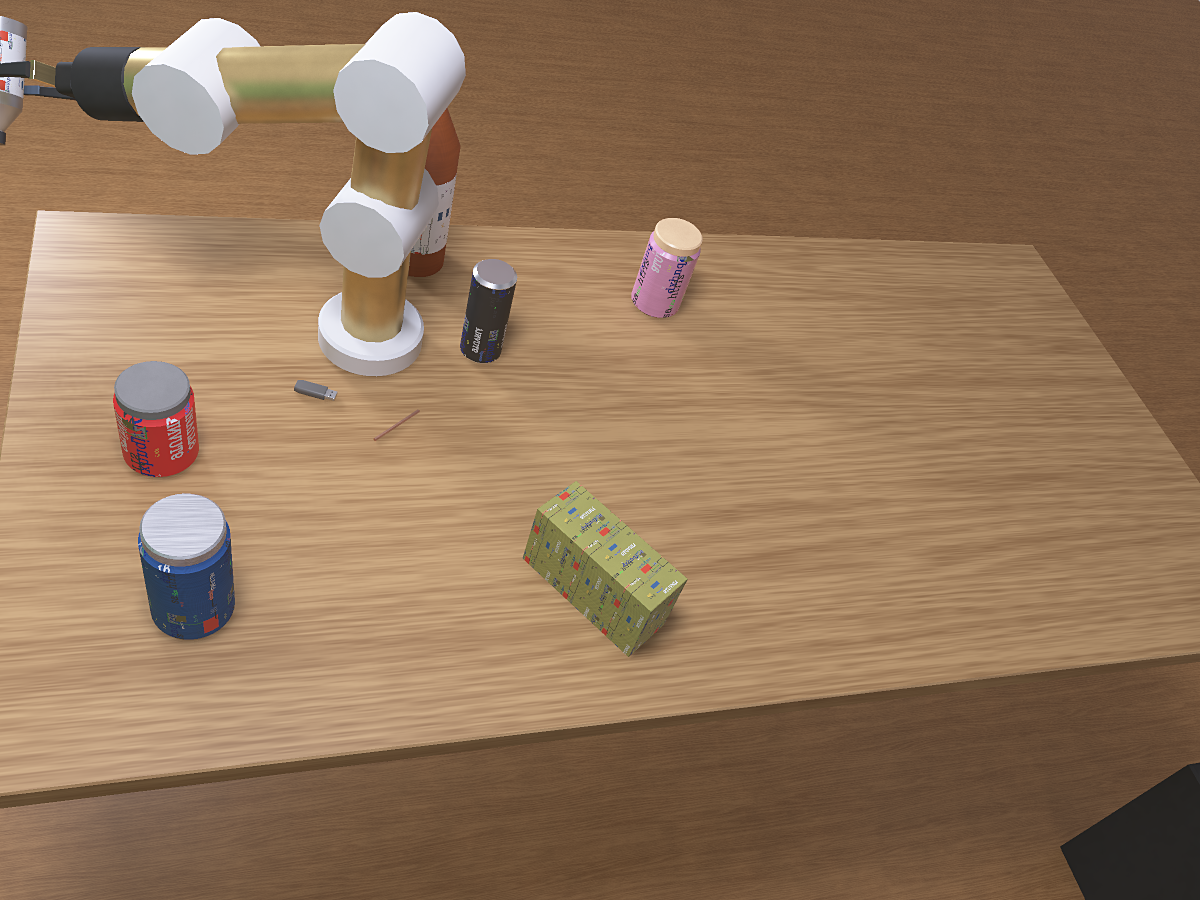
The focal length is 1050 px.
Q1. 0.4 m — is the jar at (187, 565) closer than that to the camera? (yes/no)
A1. no

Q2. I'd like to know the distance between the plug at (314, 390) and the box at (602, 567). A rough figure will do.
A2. 0.4 m

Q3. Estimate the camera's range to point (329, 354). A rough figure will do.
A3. 1.3 m

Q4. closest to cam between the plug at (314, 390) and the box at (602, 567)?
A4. the box

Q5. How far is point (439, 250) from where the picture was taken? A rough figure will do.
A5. 1.4 m

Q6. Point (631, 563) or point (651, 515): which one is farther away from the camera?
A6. point (651, 515)

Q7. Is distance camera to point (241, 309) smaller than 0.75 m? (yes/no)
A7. no

